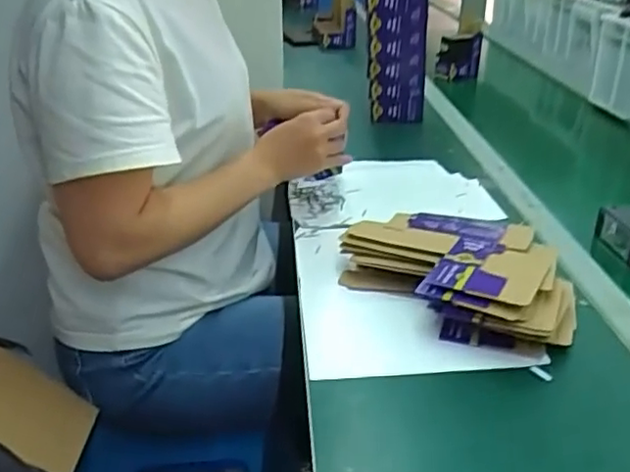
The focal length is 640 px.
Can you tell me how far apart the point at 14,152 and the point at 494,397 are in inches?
35.61

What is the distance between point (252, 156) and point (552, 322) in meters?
0.382

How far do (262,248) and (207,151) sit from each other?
0.795 feet

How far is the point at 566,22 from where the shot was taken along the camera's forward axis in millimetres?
1567

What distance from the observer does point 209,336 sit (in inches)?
30.91

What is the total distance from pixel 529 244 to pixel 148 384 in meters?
0.469

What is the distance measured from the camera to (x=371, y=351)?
24.94 inches

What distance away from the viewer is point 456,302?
1.904 feet

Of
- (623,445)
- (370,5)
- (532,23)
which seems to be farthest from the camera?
(532,23)

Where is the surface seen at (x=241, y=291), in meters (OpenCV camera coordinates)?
(-0.097, 0.073, 0.841)

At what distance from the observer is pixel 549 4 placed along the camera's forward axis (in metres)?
1.647

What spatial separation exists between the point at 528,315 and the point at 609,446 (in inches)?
4.78

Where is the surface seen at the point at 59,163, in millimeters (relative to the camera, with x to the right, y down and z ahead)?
(-240, -69, 600)

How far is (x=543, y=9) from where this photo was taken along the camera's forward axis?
171.7 cm

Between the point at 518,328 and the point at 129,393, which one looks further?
the point at 129,393

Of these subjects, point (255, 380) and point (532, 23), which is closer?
point (255, 380)

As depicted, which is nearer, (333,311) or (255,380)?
(333,311)

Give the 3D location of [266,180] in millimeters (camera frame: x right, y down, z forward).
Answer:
(-58, -66, 761)

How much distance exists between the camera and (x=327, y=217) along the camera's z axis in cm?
83.5

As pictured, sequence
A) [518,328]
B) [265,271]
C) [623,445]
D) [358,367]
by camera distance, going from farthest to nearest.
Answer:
1. [265,271]
2. [358,367]
3. [518,328]
4. [623,445]

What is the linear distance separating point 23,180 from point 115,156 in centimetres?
66.7

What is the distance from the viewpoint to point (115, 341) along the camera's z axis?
761 mm

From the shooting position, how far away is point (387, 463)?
1.555ft
